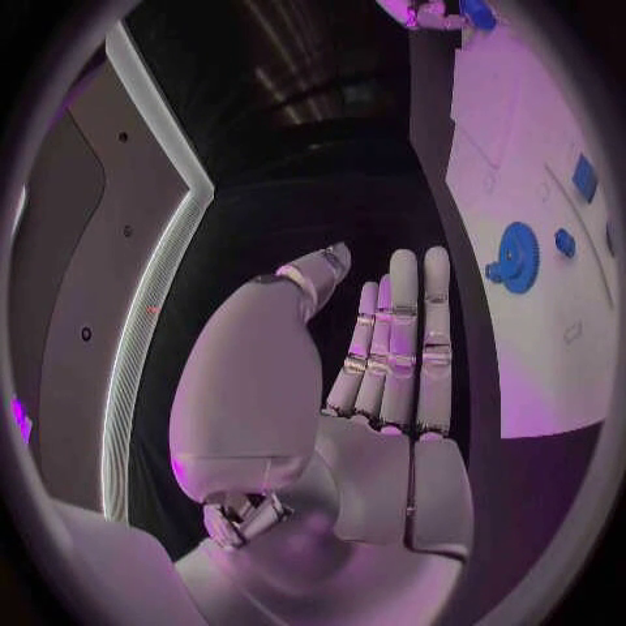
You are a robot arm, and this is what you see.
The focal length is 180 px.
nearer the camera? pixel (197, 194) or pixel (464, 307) Pixel (464, 307)
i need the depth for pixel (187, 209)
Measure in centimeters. 111.4 centimetres
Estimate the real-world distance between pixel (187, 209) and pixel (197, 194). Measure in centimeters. 17.0 centimetres
